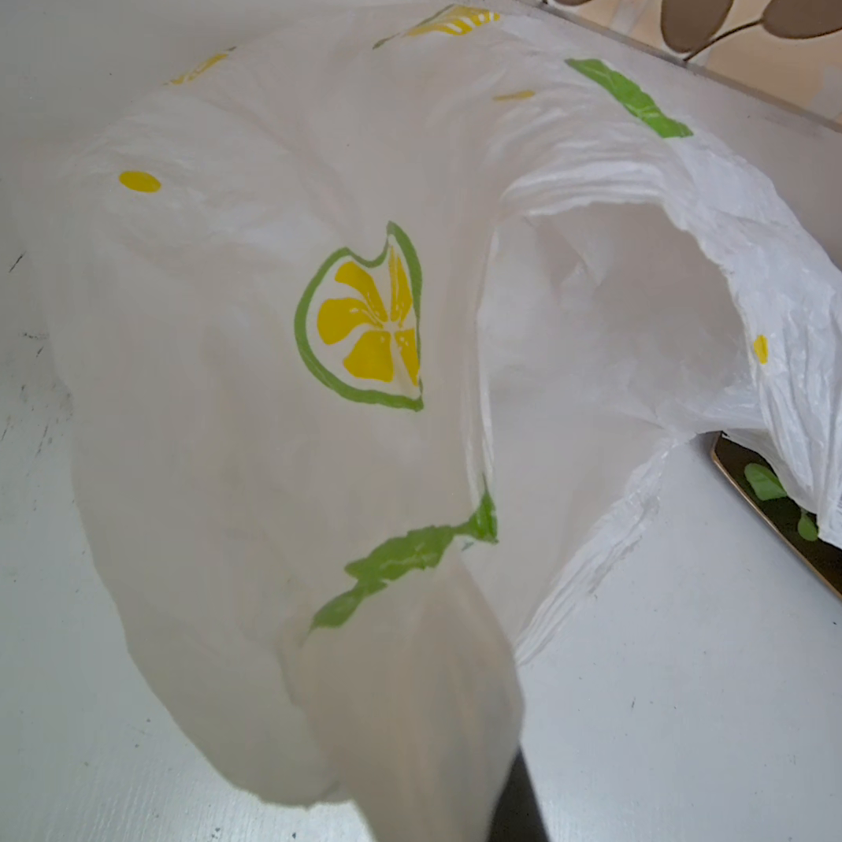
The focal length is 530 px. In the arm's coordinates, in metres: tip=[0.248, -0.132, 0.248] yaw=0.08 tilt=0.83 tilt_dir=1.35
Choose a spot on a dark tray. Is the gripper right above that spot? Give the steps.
Dark tray: pixel (836, 568)
Spot straight below the gripper: (337, 631)
Offset right in the image ≈ 0.365 m
Offset up in the image ≈ 0.035 m
Image right, in the arm's axes = (cos(yaw), sin(yaw)) = (cos(0.08), sin(0.08)) = (0.997, 0.080)
Image up, in the arm's axes = (-sin(yaw), cos(yaw)) = (-0.080, 0.997)
Move = offset right × image right + offset up × image up = 0.365 × (0.997, 0.080) + 0.035 × (-0.080, 0.997) = (0.361, 0.064) m
Goal = tip + move = (0.248, -0.132) + (0.361, 0.064) = (0.609, -0.068) m
Length of the move = √(0.361² + 0.064²) = 0.367 m
Lined up (within 0.02 m)? 0.367 ≥ 0.02, so no
